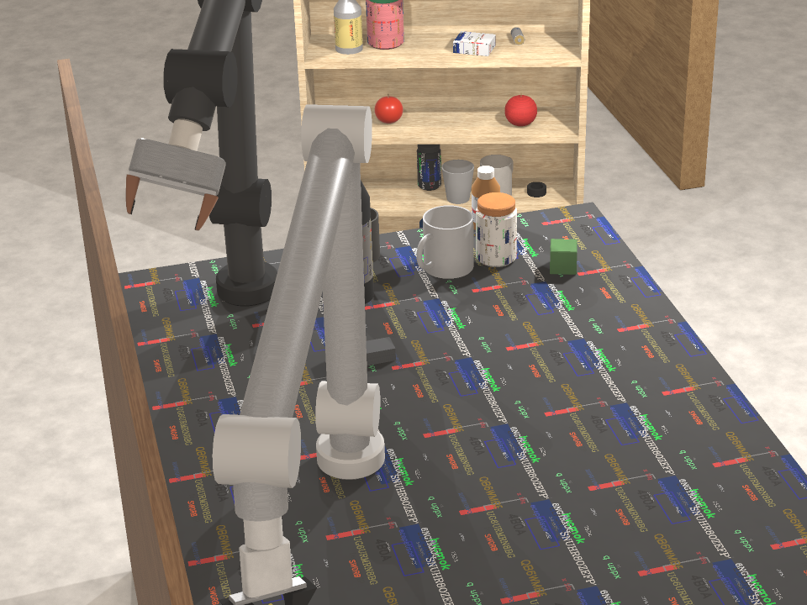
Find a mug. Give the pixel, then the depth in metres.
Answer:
(446,242), 2.798 metres

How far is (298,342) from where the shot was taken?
1.86 metres

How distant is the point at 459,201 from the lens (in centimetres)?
404.9

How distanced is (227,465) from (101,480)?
1.81 meters

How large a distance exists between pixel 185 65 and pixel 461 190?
5.749 feet

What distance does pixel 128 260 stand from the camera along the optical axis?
4.29 m

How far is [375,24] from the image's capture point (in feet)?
12.67

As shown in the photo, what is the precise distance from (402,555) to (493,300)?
67.2cm

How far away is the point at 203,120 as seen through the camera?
2.34 m

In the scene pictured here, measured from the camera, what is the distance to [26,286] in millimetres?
4190

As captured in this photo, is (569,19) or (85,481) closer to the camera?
(85,481)

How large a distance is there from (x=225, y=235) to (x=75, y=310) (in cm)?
144.0

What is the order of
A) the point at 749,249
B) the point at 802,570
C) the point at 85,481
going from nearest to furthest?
the point at 802,570
the point at 85,481
the point at 749,249

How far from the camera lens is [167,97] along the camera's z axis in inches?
92.85

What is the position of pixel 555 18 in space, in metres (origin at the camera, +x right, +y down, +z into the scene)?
(0.364, -0.680, 3.941)

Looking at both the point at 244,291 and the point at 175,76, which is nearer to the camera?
the point at 175,76

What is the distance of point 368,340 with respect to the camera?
2629mm

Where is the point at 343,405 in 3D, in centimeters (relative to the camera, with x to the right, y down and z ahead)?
(-8.5, 14.5, 231.3)
